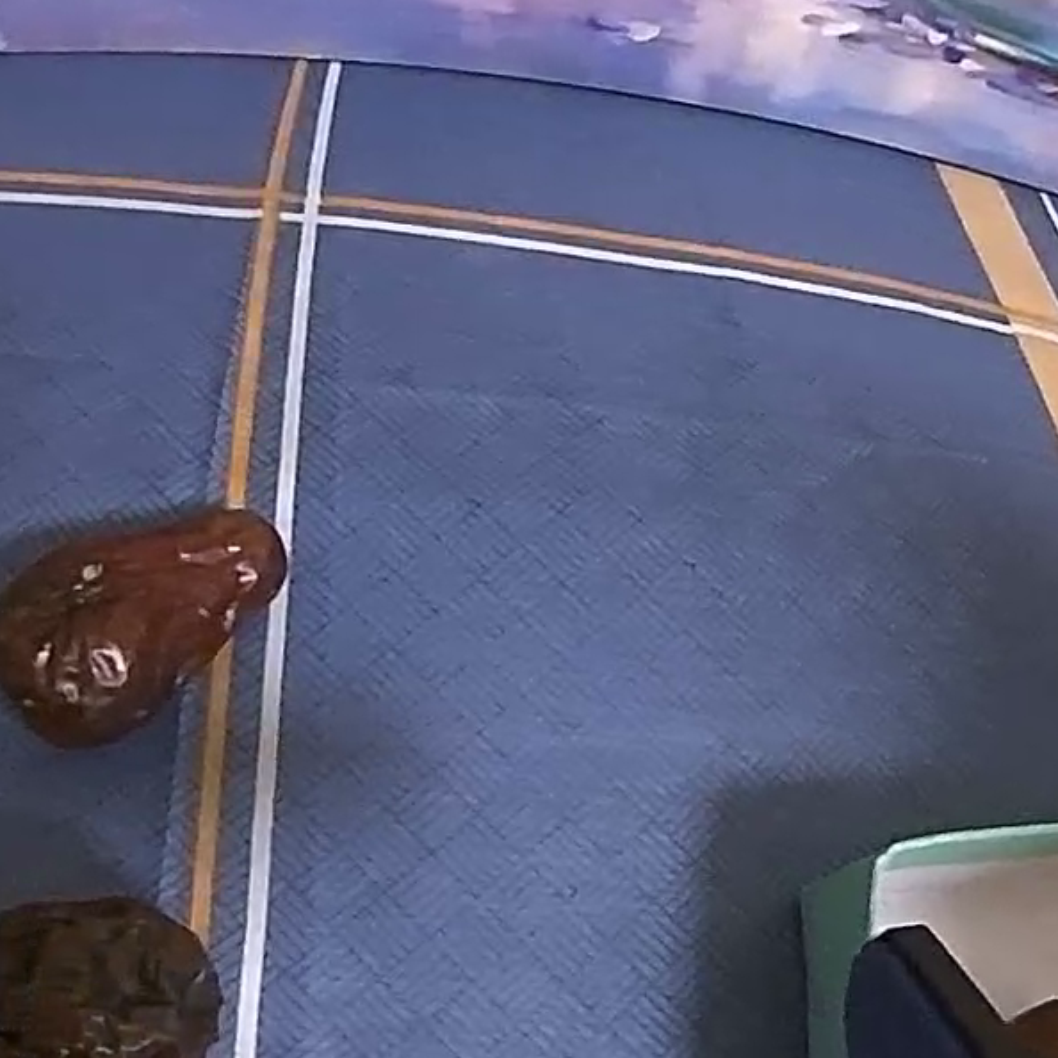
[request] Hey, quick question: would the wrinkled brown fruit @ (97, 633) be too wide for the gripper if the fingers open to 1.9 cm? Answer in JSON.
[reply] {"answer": true}
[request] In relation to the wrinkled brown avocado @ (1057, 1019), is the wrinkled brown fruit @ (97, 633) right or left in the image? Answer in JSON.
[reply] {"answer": "left"}
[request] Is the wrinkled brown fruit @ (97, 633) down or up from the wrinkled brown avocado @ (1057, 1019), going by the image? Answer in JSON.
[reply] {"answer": "up"}
